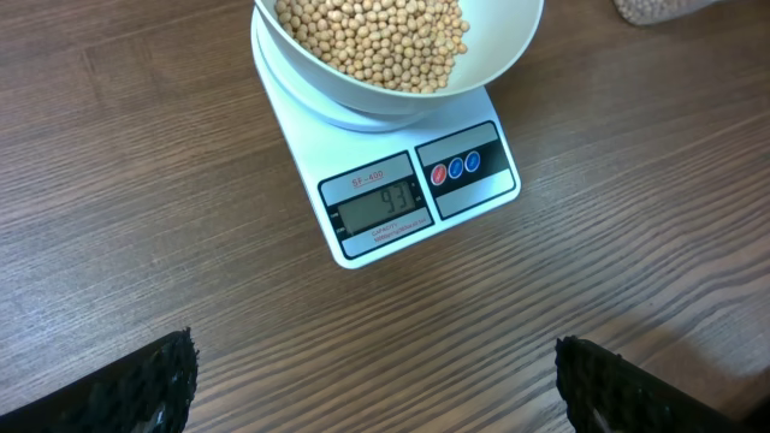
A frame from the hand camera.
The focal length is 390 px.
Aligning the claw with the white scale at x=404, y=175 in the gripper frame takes 1.3 centimeters right and 2.0 centimeters down.
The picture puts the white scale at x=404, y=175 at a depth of 26.9 centimeters.
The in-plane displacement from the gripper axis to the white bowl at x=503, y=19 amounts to 7.3 centimeters right and 7.6 centimeters up.
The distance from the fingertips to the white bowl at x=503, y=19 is 22.6 centimeters.
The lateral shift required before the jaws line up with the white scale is 1.3 centimeters right.
